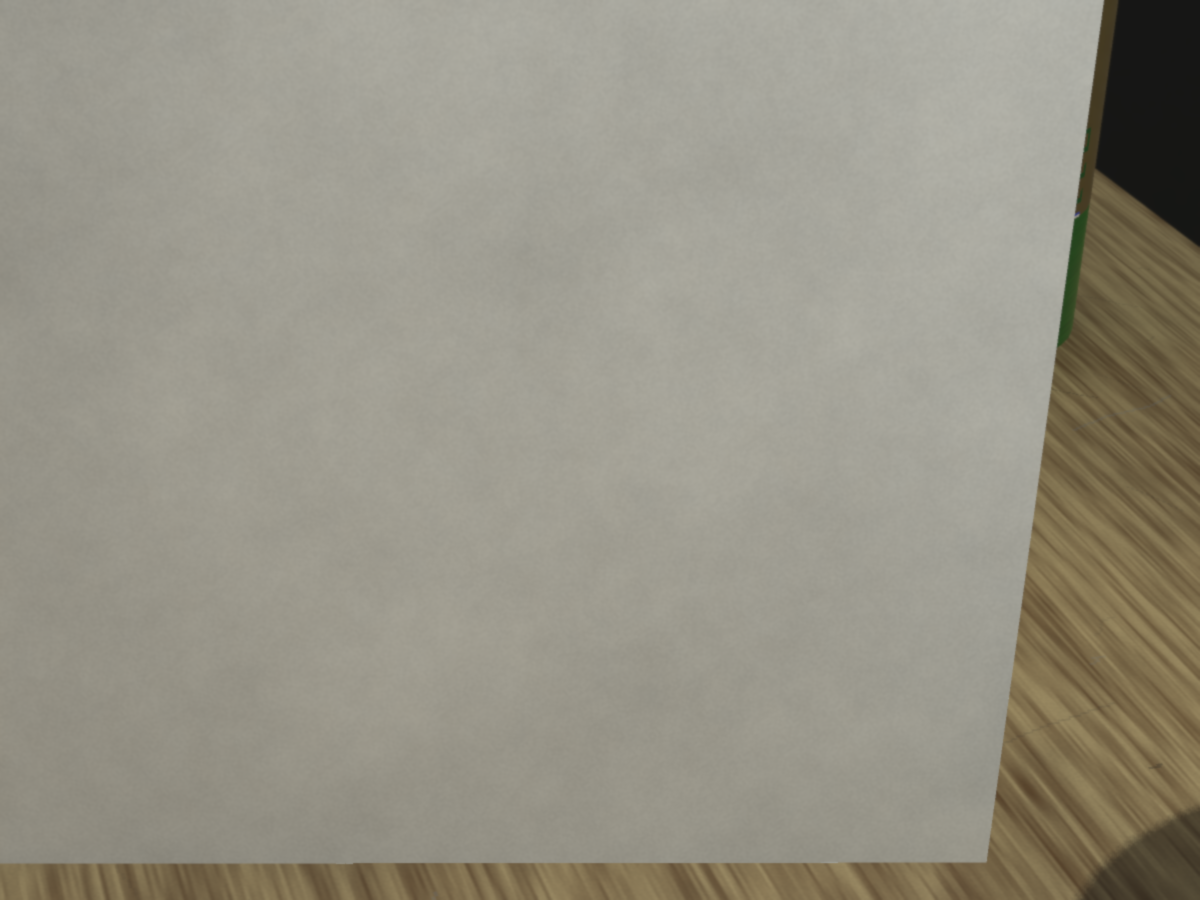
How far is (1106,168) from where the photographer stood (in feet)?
7.266

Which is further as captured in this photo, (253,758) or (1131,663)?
(1131,663)

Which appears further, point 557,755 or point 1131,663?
point 1131,663

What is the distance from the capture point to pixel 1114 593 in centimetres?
63.6

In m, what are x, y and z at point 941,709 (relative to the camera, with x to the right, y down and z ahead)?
(0.067, 0.051, 0.517)

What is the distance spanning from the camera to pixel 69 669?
1.639ft

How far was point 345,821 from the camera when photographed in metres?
0.519

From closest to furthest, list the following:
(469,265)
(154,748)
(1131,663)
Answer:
(469,265) < (154,748) < (1131,663)

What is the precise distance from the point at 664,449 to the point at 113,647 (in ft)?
0.361

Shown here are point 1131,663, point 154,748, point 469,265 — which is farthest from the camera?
point 1131,663

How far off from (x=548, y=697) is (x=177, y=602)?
73 millimetres

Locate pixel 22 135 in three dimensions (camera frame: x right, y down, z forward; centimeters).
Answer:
(-9.8, -5.4, 45.2)

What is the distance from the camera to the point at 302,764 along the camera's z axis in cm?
51.2

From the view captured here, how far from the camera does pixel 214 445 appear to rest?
0.481m

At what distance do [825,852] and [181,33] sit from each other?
8.17 inches

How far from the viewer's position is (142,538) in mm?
488

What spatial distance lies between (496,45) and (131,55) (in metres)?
0.061

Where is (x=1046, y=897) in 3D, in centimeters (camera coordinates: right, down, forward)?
(8.8, 8.8, 52.4)

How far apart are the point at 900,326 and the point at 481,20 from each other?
0.095 metres

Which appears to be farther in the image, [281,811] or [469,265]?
[281,811]

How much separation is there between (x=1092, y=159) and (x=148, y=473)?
0.355 metres

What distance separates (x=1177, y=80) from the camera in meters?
2.198

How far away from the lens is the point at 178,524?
0.487 meters
